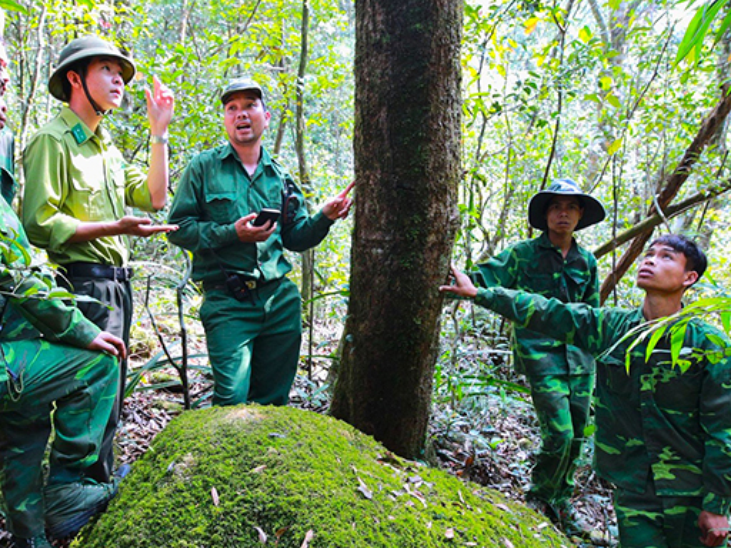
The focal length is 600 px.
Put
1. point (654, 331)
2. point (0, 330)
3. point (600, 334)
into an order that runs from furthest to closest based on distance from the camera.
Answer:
1. point (600, 334)
2. point (0, 330)
3. point (654, 331)

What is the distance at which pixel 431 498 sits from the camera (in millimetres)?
2323

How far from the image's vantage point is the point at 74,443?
9.14 feet

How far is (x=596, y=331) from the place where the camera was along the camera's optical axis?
3490 mm

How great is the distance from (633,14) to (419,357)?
2148mm

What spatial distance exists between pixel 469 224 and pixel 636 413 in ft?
8.68

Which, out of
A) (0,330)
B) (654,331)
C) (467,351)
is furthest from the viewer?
(467,351)

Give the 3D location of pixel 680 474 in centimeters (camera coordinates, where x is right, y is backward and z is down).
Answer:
(158, -316, 102)

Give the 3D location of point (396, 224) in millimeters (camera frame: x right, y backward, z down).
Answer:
(135, -2780, -228)

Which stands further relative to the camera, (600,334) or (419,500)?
(600,334)

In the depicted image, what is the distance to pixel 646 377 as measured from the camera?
325 centimetres

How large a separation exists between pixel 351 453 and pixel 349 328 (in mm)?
715

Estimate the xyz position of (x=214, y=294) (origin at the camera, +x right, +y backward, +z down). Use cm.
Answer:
(-95, -367, 13)

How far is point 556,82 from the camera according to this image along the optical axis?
549 cm

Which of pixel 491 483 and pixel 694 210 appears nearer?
pixel 491 483

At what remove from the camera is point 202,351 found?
6.30 m

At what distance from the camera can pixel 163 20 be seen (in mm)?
15075

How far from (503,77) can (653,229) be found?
2.00 m

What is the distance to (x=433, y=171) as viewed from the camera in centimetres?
276

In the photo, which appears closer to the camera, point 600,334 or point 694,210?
point 600,334

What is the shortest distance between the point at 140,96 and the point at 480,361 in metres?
4.56

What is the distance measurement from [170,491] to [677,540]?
8.49ft

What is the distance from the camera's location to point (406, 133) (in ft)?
8.94
